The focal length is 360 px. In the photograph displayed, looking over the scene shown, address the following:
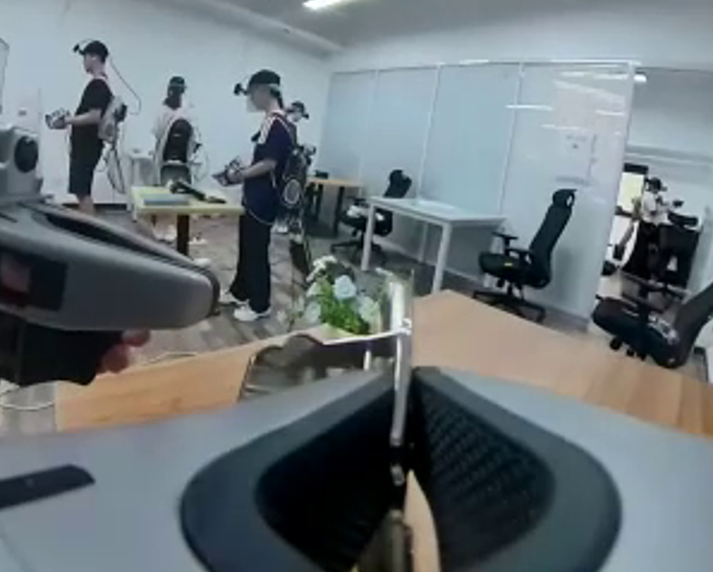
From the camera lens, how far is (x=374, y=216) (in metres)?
3.452

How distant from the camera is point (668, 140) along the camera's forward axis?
2.755 m

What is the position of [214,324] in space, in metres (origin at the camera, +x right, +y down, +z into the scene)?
(-0.862, 0.251, 2.211)

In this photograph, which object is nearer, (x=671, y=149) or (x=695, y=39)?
(x=695, y=39)

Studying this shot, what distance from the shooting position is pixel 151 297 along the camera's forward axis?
0.141 meters

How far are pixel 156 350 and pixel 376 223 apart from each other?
254.9 centimetres

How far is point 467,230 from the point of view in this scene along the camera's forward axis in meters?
3.369

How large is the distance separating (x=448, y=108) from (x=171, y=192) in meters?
2.959

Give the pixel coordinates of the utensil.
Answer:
[398,396]

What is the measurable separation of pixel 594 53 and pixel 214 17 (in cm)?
463.7

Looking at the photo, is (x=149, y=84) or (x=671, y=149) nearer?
(x=671, y=149)

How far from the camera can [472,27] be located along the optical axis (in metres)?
3.106

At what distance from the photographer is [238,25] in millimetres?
4022

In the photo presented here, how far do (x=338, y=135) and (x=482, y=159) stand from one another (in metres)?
2.389

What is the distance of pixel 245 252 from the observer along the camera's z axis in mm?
2212

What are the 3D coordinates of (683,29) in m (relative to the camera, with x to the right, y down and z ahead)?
(2.570, -1.886, 1.635)

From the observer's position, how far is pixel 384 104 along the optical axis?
13.847 ft

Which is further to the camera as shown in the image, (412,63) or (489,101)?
(412,63)
